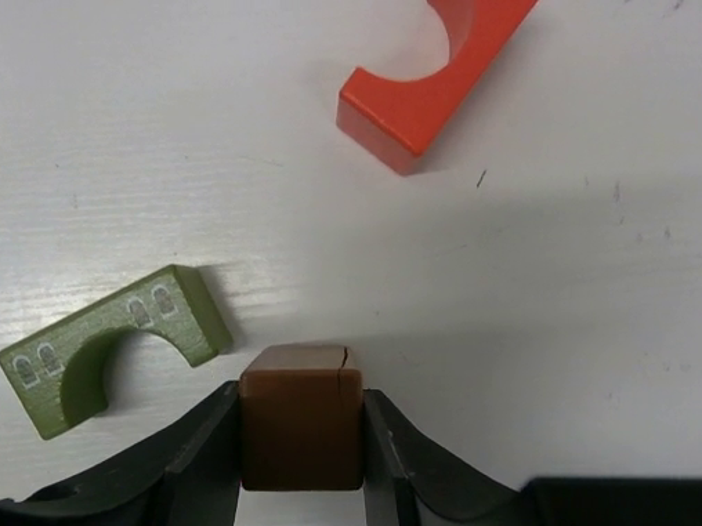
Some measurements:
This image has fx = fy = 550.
If the olive green arch block at pixel <53, 369> is going to bump into the brown block at pixel <299, 390> by moving sideways, it has to move which way in the picture, right or left?
Answer: right
If this photo were printed on thin paper and viewed through the back against a light, would the brown block at pixel <299, 390> appear to the left or right of the olive green arch block at pixel <53, 369>?
Answer: left
